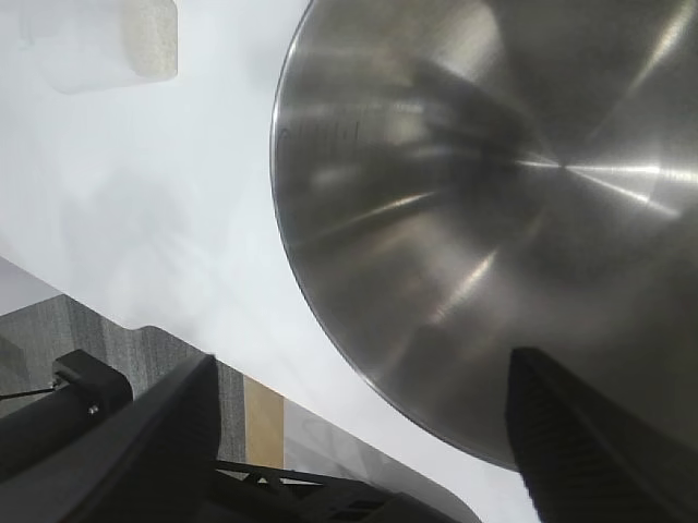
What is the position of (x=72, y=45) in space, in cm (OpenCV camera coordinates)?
(-21.1, -15.4, 42.6)

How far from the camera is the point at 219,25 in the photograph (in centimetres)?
33.8

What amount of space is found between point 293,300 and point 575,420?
28.8cm

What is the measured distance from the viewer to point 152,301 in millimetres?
446

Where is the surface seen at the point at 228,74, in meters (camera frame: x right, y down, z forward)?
(-0.077, -0.108, 0.347)

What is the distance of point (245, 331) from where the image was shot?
39.8cm

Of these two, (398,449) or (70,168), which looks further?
(70,168)

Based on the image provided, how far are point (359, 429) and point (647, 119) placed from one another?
0.24 meters

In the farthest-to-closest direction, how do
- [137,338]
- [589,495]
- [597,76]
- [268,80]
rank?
1. [137,338]
2. [268,80]
3. [597,76]
4. [589,495]

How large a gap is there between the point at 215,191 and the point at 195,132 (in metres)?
0.04

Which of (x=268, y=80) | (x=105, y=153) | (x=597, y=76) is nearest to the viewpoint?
(x=597, y=76)

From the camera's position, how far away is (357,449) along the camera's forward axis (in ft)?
1.22

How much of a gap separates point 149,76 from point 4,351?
2517 mm

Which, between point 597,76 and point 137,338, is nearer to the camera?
point 597,76

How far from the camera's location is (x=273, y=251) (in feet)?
1.20

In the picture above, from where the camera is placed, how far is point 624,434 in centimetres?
8.4

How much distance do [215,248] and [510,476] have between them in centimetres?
23.9

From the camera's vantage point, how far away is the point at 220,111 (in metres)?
0.36

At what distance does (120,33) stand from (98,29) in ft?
0.08

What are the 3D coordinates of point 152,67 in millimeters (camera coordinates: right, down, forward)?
(-137, -125, 385)

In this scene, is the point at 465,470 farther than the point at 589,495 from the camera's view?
Yes

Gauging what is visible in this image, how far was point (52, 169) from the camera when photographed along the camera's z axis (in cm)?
47.5

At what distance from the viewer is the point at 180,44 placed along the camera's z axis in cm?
36.3
